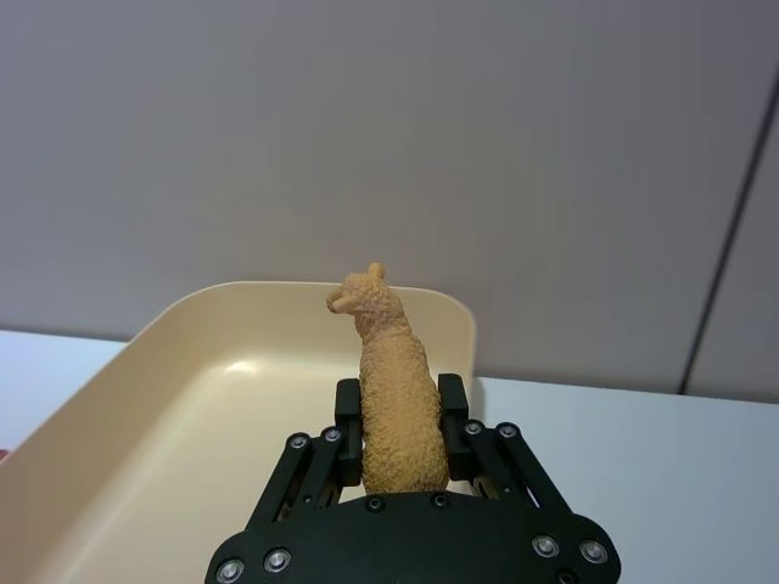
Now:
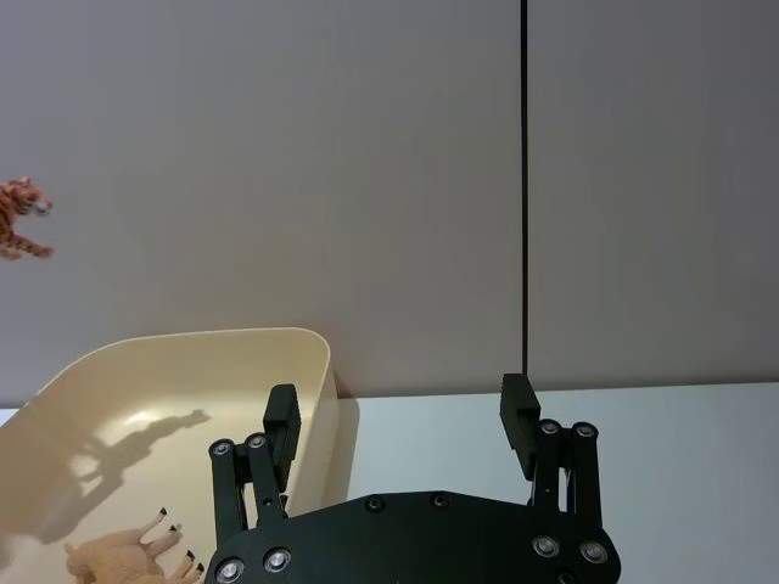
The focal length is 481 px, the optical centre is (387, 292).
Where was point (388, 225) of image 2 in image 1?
[571, 175]
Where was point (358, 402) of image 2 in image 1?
[484, 382]
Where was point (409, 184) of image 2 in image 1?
[613, 123]
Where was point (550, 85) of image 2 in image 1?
out of view
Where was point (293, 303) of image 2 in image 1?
[430, 260]
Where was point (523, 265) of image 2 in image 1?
[734, 242]
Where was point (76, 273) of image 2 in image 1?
[188, 201]
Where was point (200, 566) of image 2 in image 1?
hidden
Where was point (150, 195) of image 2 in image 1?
[286, 114]
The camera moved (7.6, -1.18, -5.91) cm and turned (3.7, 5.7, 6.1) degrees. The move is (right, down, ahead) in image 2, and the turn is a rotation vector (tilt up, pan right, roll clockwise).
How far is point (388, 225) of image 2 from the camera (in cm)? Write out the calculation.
Same point in image 1: (571, 175)
Lens distortion: small
Without the rotation = (571, 175) rotated by (-3.7, -5.7, -6.1) degrees = (505, 195)
Shift in x = 505 - 388 = 117 px
Pixels from centre = 505 - 387 = 118 px
Depth = (focal length · move right - pixels from centre · move ahead) / shift = (481 · 7.6 - 118 · (-5.91)) / 117 = (3655.6 - (-697.38)) / 117 = 4352.98 / 117 = 37.2 cm
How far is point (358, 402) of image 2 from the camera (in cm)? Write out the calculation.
Same point in image 1: (484, 382)
Lens distortion: small
Without the rotation = (484, 382) rotated by (-3.7, -5.7, -6.1) degrees = (447, 405)
Shift in x = 447 - 358 = 89 px
Pixels from centre = 447 - 387 = 60 px
Depth = (focal length · move right - pixels from centre · move ahead) / shift = (481 · 7.6 - 60 · (-5.91)) / 89 = (3655.6 - (-354.6)) / 89 = 4010.2 / 89 = 45.1 cm
